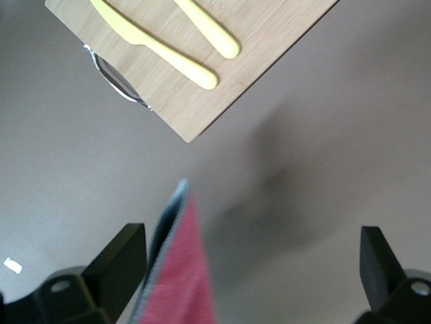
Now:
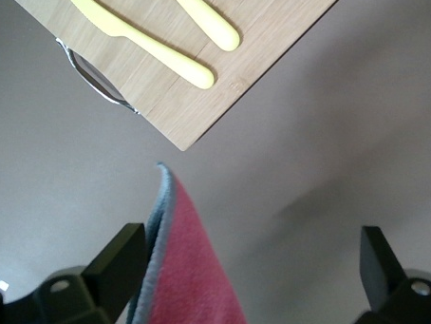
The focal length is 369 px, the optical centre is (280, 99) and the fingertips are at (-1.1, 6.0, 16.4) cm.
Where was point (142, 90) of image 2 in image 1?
[156, 90]
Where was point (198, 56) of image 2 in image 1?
[205, 62]
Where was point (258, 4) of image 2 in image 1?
[255, 21]
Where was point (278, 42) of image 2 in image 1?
[270, 52]
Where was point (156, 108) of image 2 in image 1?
[167, 105]
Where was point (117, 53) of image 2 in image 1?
[136, 58]
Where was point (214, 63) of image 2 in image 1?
[217, 68]
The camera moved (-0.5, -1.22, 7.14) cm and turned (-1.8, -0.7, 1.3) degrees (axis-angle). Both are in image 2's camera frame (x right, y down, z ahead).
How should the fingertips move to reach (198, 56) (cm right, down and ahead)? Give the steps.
Match in image 1: (205, 62)
Lens distortion: small
Corrected for the turn = (205, 62) rotated by (1.8, 0.7, -1.3) degrees = (208, 52)
Disparity in x = 208 − 198 = 10 px
Pixels from centre = 208 − 280 = -72 px
Depth = (focal length × move right − pixels from centre × move ahead) / disparity = (369 × (-0.5) − (-72) × 7.14) / 10 = (-184.5 − (-514.08)) / 10 = 329.58 / 10 = 33.0 cm
Right of the camera = (x − centre x) × depth / focal length = (198 − 280) × 33.0 / 369 = -7.3 cm
Down from the camera = (y − centre y) × depth / focal length = (56 − 99) × 33.0 / 369 = -3.8 cm
Offset = (right, down, depth) − fingertips = (-7.3, -3.8, 33.0) − (-1.1, 6.0, 16.4) = (-6.2, -9.8, 16.6) cm
If I closed now, would that point be between the fingertips? no
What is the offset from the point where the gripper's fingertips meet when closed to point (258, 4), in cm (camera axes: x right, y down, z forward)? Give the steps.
Match in image 1: (255, 21)
Lens distortion: small
Corrected for the turn = (255, 21) rotated by (1.8, 0.7, -1.3) degrees = (257, 9)
Disparity in y = 9 − 4 = 5 px, too small to triangulate
Estimated depth ≈ 30.5 cm
Right of the camera = (x − centre x) × depth / focal length = (258 − 280) × 30.5 / 369 = -1.8 cm
Down from the camera = (y − centre y) × depth / focal length = (4 − 99) × 30.5 / 369 = -7.9 cm
Offset = (right, down, depth) − fingertips = (-1.8, -7.9, 30.5) − (-1.1, 6.0, 16.4) = (-0.7, -13.9, 14.1) cm
If I closed now, would that point be between the fingertips? no
